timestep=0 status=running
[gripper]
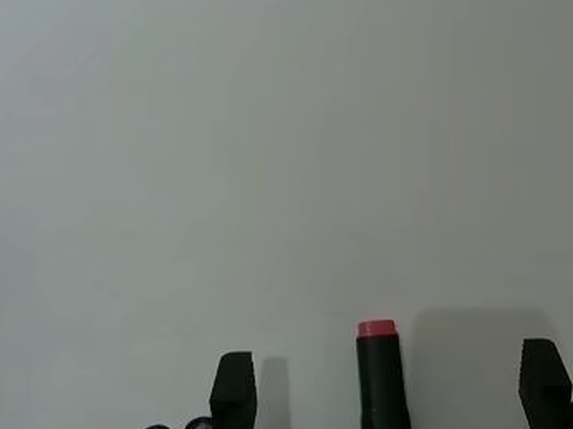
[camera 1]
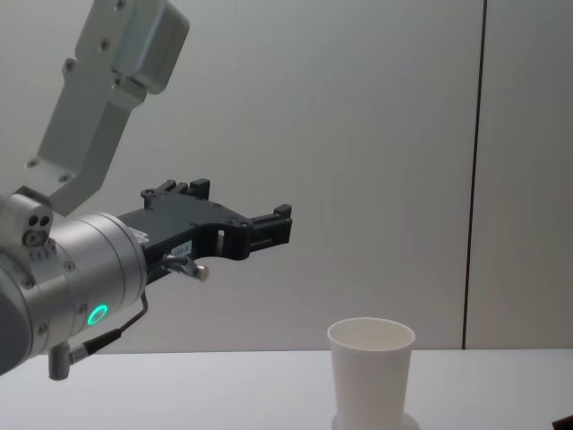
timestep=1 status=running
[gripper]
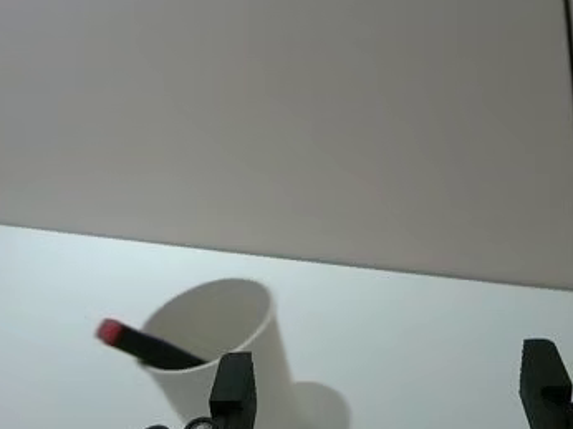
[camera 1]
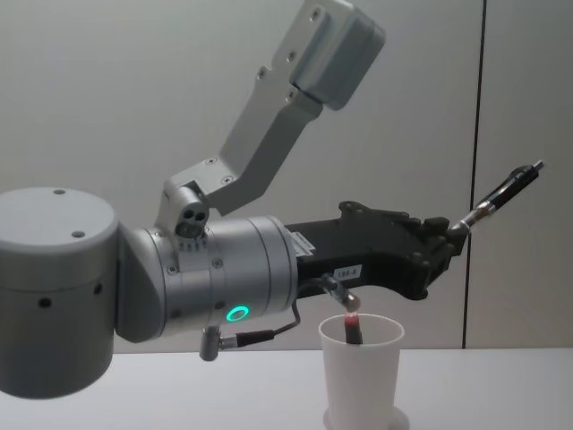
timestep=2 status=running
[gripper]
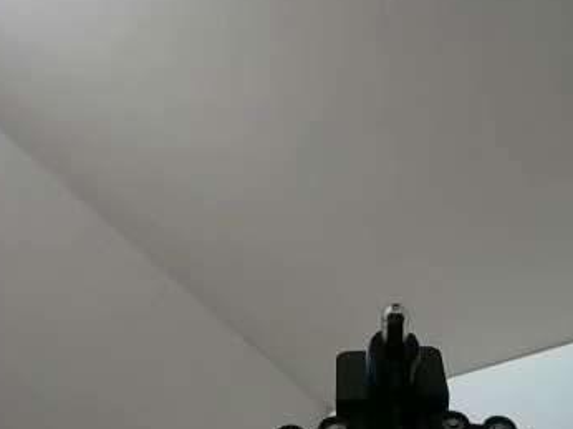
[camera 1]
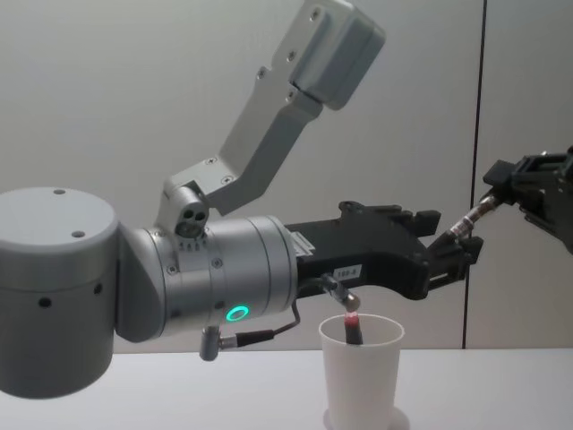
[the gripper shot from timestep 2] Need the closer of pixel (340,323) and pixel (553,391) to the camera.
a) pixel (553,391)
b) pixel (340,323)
a) pixel (553,391)
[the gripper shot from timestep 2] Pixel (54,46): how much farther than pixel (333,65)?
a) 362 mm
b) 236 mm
b) 236 mm
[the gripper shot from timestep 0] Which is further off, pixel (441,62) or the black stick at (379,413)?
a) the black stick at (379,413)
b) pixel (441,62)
b) pixel (441,62)
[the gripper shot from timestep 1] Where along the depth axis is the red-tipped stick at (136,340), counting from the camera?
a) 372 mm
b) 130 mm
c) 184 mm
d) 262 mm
a) 372 mm
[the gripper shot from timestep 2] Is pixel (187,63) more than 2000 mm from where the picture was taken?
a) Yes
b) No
b) No
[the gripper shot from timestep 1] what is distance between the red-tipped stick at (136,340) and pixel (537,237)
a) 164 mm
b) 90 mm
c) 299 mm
c) 299 mm
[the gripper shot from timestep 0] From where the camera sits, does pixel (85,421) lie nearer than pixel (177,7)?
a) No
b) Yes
b) Yes
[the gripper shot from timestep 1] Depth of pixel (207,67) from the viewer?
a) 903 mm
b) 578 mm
b) 578 mm
